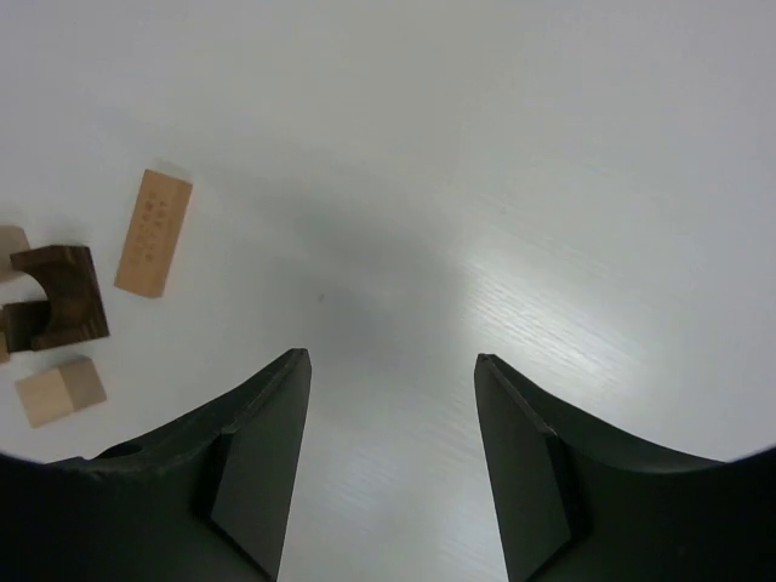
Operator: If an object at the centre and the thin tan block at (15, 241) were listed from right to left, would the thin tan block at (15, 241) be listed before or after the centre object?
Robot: after
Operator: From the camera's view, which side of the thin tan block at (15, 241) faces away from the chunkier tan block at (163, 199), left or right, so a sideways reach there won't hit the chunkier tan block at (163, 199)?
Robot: left
